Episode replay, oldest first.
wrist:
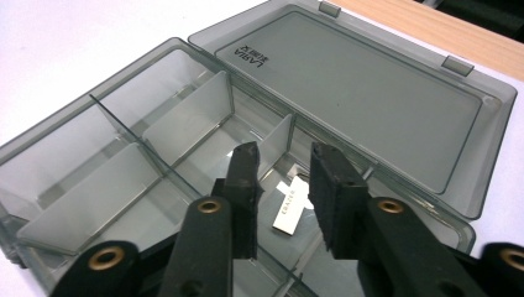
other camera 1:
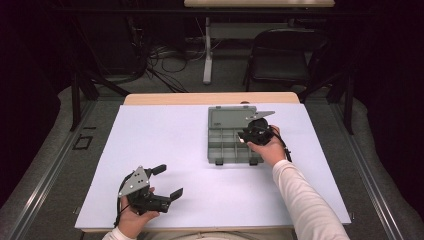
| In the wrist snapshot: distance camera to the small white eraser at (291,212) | 6 inches |
